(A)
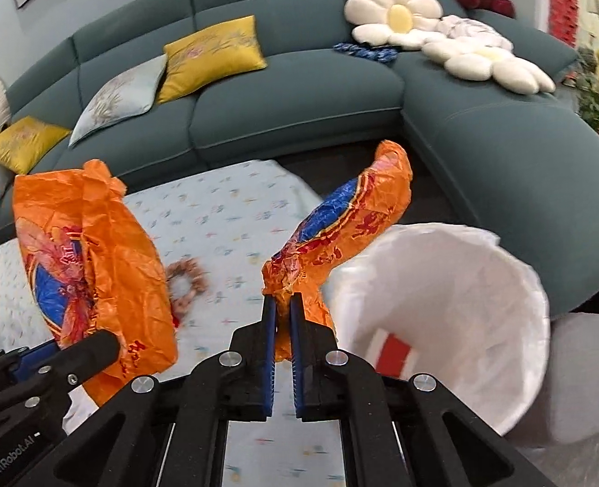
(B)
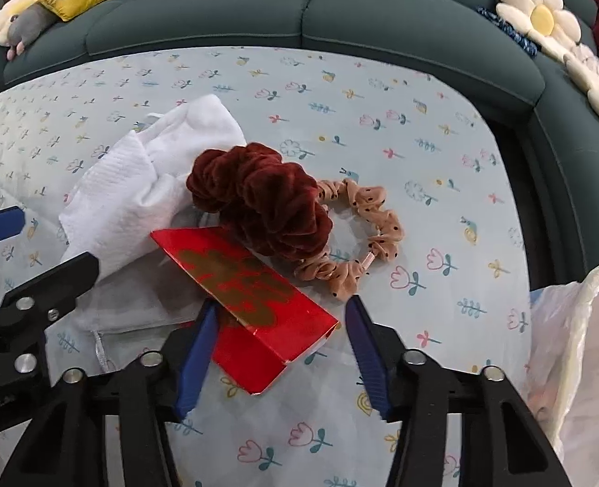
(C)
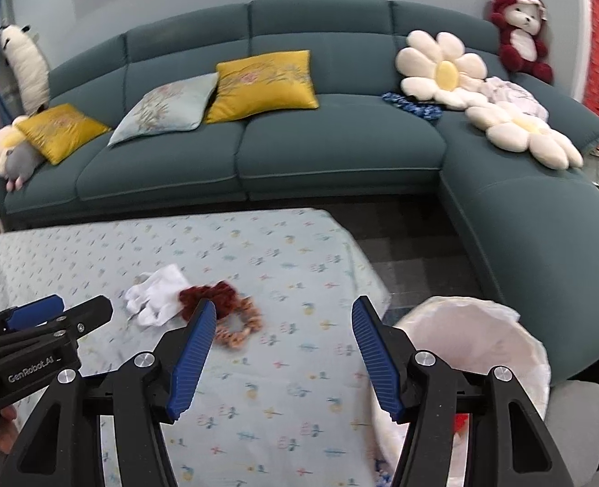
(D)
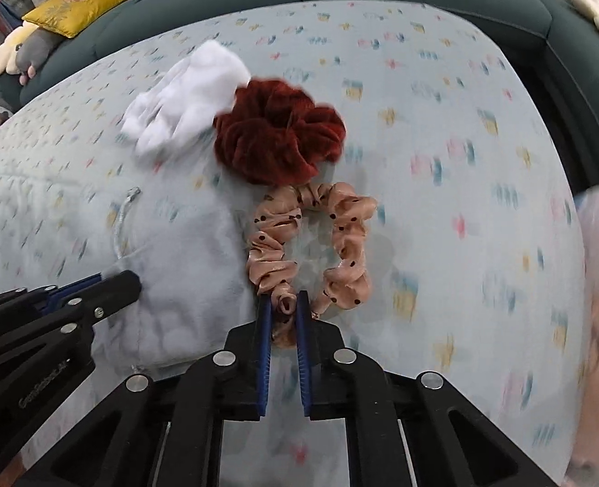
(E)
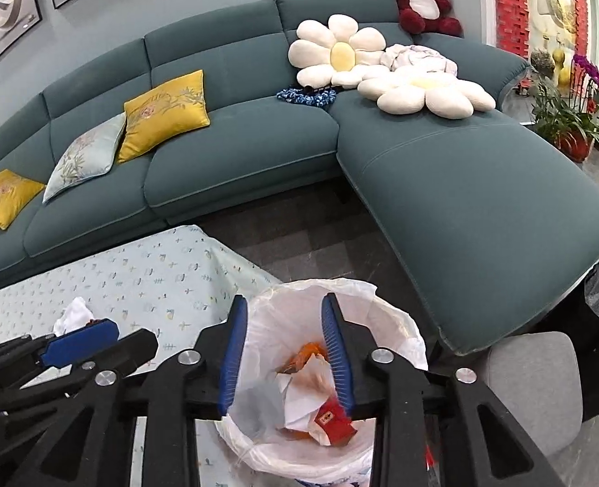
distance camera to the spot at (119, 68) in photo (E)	103.2 cm
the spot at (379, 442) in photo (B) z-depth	12.4 cm
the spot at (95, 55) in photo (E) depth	99.4 cm
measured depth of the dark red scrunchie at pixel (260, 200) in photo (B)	11.6 cm
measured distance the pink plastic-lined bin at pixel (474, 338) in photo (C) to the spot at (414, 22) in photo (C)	145.0 cm
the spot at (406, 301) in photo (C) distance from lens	87.1 cm
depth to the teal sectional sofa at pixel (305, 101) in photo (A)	76.4 cm
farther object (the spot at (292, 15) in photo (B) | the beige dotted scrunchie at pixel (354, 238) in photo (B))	the spot at (292, 15) in photo (B)
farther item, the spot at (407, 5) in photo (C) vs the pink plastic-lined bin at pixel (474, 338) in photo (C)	the spot at (407, 5) in photo (C)
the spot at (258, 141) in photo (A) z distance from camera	81.6 cm
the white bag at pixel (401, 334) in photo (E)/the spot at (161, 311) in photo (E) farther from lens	the spot at (161, 311) in photo (E)
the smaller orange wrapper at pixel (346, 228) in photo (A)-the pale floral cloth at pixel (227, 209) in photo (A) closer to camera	the smaller orange wrapper
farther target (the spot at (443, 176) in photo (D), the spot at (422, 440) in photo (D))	the spot at (443, 176) in photo (D)
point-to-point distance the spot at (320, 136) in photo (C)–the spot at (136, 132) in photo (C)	71.5 cm
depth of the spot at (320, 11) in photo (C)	102.2 cm
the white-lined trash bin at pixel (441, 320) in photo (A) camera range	39.8 cm
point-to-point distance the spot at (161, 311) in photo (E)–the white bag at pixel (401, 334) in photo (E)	35.5 cm
